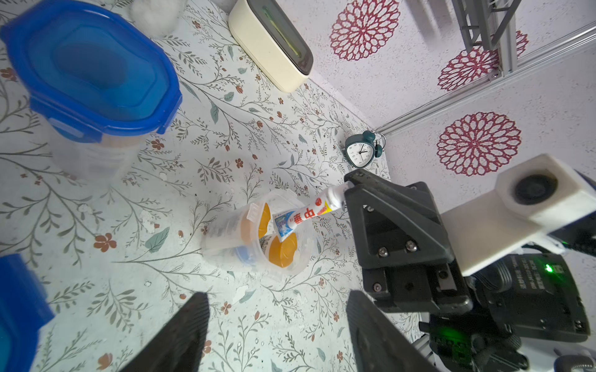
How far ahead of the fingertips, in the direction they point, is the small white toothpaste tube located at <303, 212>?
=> 8.7cm.
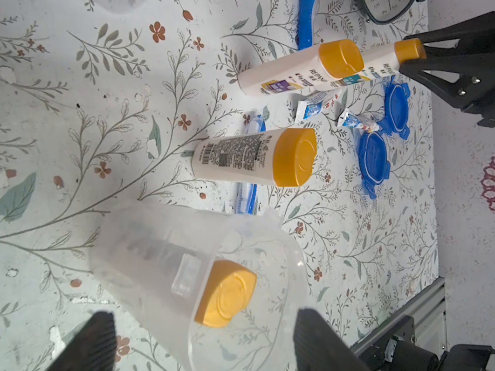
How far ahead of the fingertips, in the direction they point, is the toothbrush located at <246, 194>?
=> 20.9cm.
